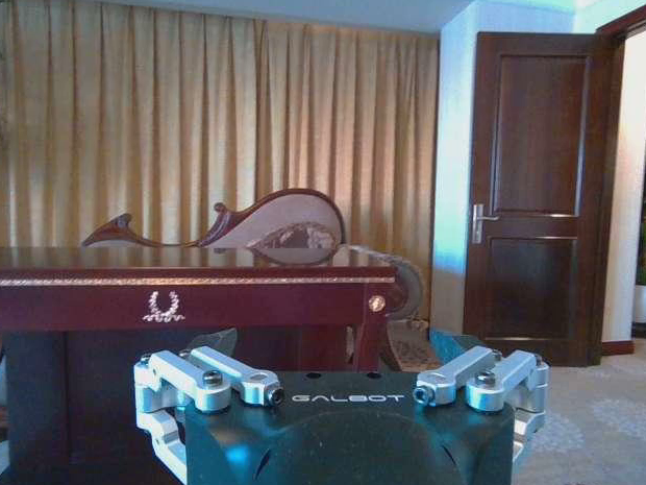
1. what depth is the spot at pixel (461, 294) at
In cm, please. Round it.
262cm
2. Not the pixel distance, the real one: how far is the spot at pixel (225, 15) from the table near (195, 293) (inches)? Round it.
105in
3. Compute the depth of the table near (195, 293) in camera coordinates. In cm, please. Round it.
99cm
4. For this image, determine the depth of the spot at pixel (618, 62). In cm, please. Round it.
244cm
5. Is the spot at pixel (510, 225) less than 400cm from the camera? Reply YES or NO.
YES
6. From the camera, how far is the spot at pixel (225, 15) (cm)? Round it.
294cm
